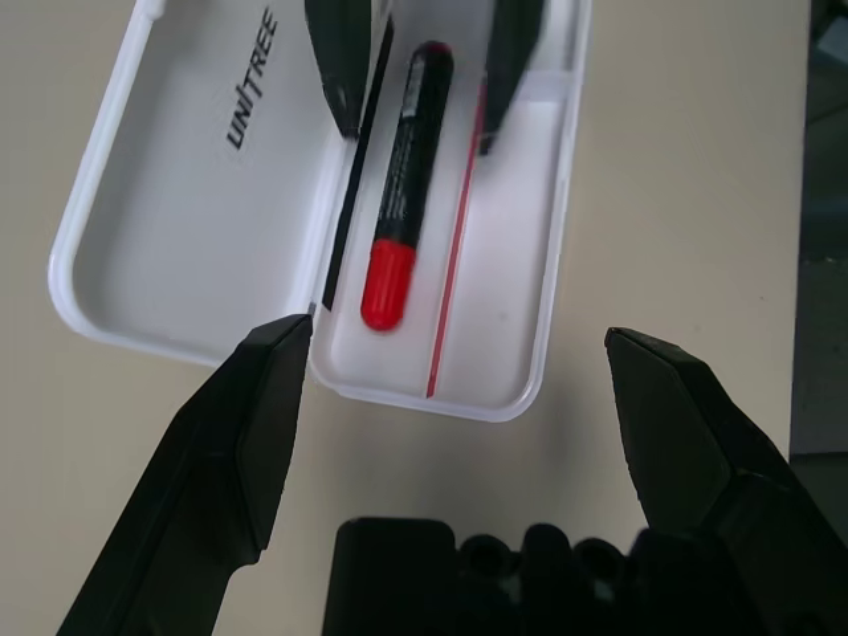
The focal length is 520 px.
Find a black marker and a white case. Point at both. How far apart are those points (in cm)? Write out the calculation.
Black marker: at (404, 174), depth ≈ 20.8 cm
White case: at (504, 357), depth ≈ 19.5 cm
Difference across the image ≈ 8.1 cm
Depth difference = 20.8 − 19.5 = 1.3 cm
Straight-line distance = √(difference across the image² + depth difference²) = √(8.1² + 1.3²) = 8.2 cm
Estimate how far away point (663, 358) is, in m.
0.099
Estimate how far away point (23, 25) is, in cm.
30.5
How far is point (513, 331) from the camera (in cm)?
19.6
